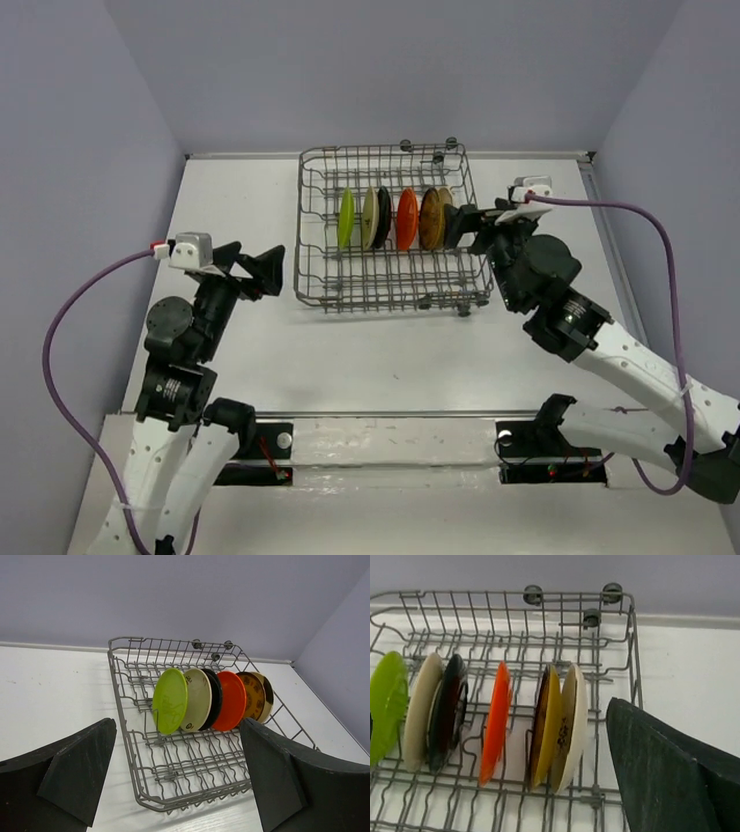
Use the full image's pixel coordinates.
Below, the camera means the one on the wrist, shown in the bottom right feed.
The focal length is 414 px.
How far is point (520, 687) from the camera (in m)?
0.611
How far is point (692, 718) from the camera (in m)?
0.538
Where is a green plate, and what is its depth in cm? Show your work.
Position in the image: (386, 703)
Edge pixels: (386, 654), (386, 755)
Size in pixels = 755 - 654 = 101 px
True size ~ 12.5 cm
Distance from the camera = focal length * true size / size in pixels = 414 * 12.5 / 101 = 51.2 cm
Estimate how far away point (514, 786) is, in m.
0.505
